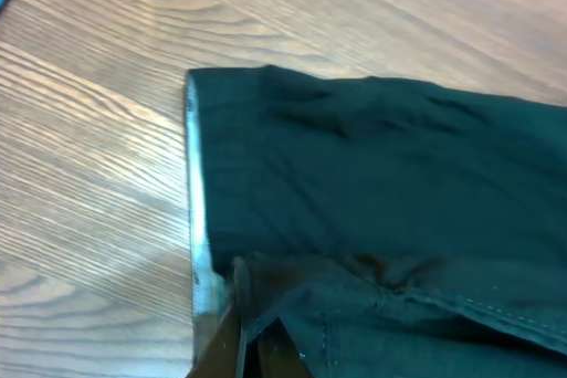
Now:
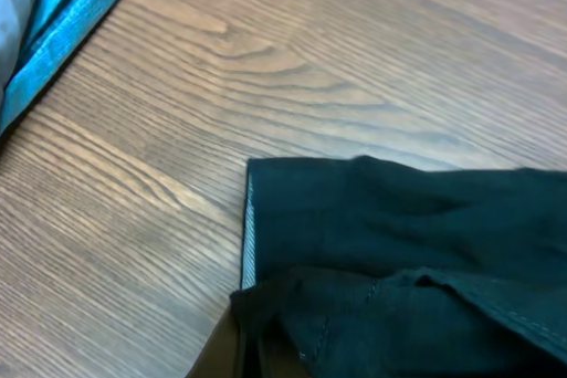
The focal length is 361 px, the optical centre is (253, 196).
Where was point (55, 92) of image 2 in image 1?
[1, 24]
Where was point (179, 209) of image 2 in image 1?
[132, 119]
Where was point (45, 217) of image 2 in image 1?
[11, 133]
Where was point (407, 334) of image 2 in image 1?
[308, 189]
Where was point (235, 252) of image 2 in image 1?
[181, 148]
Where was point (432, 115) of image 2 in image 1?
[313, 43]
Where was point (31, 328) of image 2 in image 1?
[14, 226]
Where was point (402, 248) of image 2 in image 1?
[300, 132]
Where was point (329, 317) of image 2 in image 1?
[256, 184]
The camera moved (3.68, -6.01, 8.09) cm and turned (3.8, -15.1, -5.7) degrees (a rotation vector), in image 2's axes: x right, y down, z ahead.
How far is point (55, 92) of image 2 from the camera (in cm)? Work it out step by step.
Match in image 1: (1, 24)
Lens distortion: small
With the camera's turn undone = (1, 24) rotated by (-3.8, 15.1, 5.7) degrees = (141, 55)
Parallax in x = 141 - 55 = 86 px
Pixels from centre = 141 - 253 = -112 px
Depth = (focal length * move right - pixels from centre * move ahead) / parallax = (361 * 3.68 - (-112) * 8.09) / 86 = (1328.48 - (-906.08)) / 86 = 2234.56 / 86 = 26.0 cm
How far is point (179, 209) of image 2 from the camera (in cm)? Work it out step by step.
Match in image 1: (132, 119)
Lens distortion: small
With the camera's turn undone = (132, 119) rotated by (-3.8, 15.1, 5.7) degrees = (239, 141)
Parallax in y = 141 - 209 = -68 px
Pixels from centre = 141 - 196 = -55 px
Depth = (focal length * move down - pixels from centre * move ahead) / parallax = (361 * (-6.01) - (-55) * 8.09) / (-68) = (-2169.61 - (-444.95)) / (-68) = -1724.66 / (-68) = 25.4 cm
